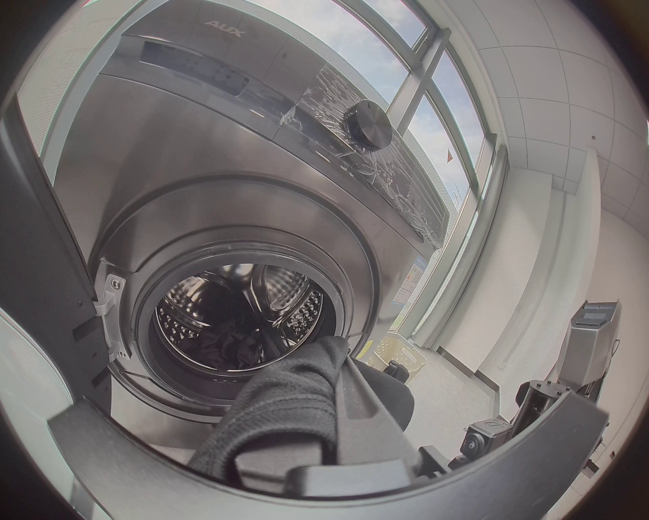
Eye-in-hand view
depth of pixel (191, 152)
Answer in centimeters. -> approx. 11.2cm
depth of pixel (449, 133)
Answer in centimeters. -> approx. 112.7cm
depth of pixel (294, 240)
Answer in centimeters. -> approx. 20.2cm
